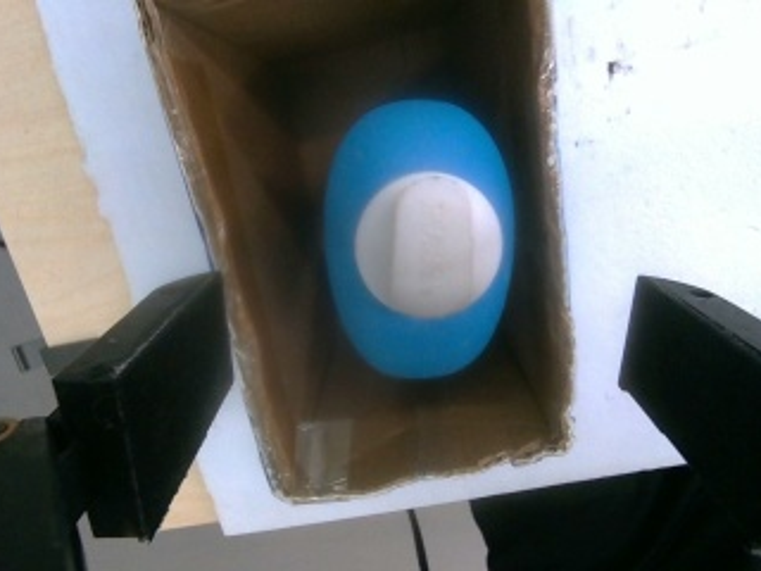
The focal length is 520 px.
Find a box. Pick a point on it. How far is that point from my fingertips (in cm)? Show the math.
Where the fingertips would meet: pixel (420, 320), depth ≈ 11.4 cm
Box: pixel (269, 105), depth ≈ 23.7 cm
Ahead = object depth - fingertip depth = 23.7 - 11.4 = 12.3 cm
Right of the fingertips ≈ -5.8 cm
Down from the fingertips ≈ -9.0 cm
Straight-line distance = √(ahead² + right² + down²) = √(12.3² + (-5.8)² + (-9.0)²) = 16.3 cm
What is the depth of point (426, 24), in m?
0.26
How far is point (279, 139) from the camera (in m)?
0.24
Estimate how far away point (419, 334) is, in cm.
13.4
